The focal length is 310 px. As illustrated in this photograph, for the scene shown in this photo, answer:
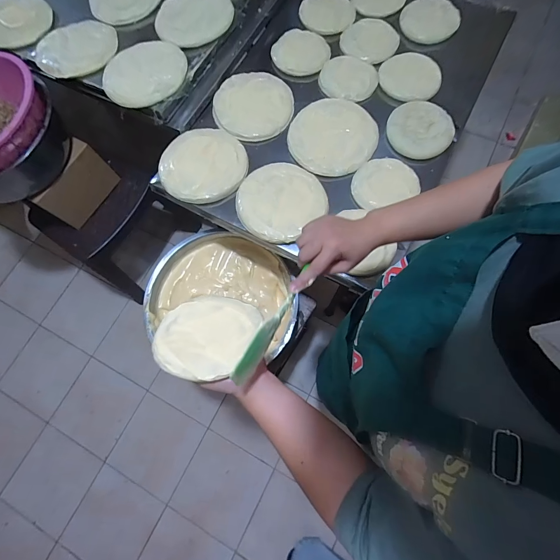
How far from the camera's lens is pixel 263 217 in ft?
2.206

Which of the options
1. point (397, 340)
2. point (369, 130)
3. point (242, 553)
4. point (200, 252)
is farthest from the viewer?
point (242, 553)

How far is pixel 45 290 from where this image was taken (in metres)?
1.431

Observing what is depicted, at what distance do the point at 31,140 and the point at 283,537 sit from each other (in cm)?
148.6

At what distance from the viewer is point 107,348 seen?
1.361 metres

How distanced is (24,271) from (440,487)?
5.965 ft

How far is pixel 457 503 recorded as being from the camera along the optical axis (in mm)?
202

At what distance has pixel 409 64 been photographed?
80.9 centimetres

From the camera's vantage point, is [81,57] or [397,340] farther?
[81,57]

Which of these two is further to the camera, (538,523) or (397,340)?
(397,340)

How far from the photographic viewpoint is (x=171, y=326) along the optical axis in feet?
1.449

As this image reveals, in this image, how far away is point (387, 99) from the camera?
0.783 metres

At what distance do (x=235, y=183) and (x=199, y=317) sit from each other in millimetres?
372

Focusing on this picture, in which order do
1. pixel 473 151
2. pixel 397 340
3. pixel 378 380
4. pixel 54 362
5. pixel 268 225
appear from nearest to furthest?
pixel 397 340 < pixel 378 380 < pixel 268 225 < pixel 54 362 < pixel 473 151

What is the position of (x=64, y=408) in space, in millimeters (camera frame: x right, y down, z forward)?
(-892, 531, 1286)

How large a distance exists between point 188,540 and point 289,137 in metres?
1.400

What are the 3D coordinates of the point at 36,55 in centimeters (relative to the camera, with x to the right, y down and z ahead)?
(-62.4, -57.6, 79.7)

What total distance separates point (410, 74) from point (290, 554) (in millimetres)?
1524

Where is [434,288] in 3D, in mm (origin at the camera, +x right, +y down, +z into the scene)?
(143, 8, 288)

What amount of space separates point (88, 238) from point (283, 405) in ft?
3.136

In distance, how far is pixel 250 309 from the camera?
0.469 m

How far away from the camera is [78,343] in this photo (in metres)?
1.367
